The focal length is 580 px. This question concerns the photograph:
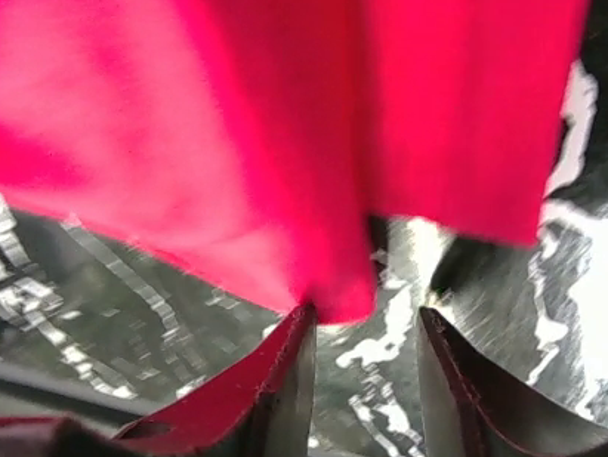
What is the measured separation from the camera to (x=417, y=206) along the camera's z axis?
0.412 feet

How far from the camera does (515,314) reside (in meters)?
0.137

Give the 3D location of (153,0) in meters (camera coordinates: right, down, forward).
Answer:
(-0.026, -0.040, 0.105)

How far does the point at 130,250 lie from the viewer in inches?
7.53

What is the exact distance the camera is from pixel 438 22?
9.5cm

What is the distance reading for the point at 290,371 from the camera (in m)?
0.104

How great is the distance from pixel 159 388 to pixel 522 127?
0.703 ft

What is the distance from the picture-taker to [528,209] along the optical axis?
0.371 ft

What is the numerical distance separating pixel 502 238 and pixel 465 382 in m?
0.040

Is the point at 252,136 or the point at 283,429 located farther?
the point at 252,136

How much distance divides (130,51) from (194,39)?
0.056 feet

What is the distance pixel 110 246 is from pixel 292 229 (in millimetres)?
86

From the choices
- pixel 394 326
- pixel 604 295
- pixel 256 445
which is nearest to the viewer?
pixel 256 445

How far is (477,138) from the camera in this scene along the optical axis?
0.351ft

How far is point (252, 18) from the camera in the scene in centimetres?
10.1

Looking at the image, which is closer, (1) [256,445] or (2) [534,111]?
(1) [256,445]

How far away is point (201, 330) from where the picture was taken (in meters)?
0.210

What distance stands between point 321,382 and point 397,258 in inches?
3.02

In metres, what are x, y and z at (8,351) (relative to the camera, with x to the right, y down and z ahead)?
(-0.151, 0.063, 0.313)

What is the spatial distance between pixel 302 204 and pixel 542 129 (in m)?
0.052

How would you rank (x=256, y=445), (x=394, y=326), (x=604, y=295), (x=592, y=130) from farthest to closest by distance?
(x=394, y=326)
(x=604, y=295)
(x=592, y=130)
(x=256, y=445)

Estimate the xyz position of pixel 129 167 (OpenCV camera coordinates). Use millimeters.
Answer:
(-40, -14, 142)

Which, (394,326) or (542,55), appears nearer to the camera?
(542,55)
